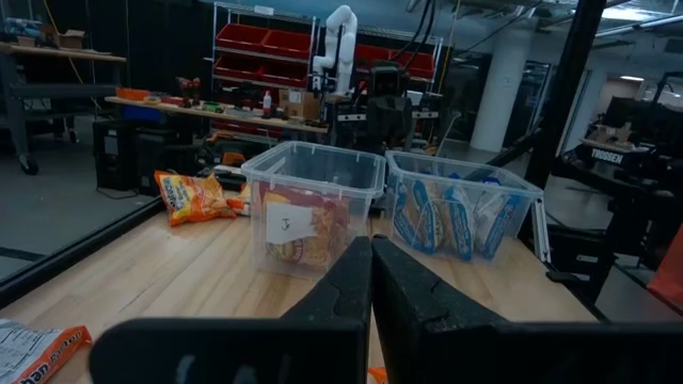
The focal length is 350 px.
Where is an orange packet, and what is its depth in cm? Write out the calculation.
Pixel: (192, 197)
Opposite edges: (163, 199), (222, 189)
Size in the image = √((222 − 163)² + (199 − 189)²) = 60 px
Real size ≈ 10.6 cm
Distance from the camera = focal length × real size / size in the image = 350 × 10.6 / 60 = 61.8 cm
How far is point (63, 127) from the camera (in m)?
3.693
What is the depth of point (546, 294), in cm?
55.4
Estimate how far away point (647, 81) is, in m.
4.850
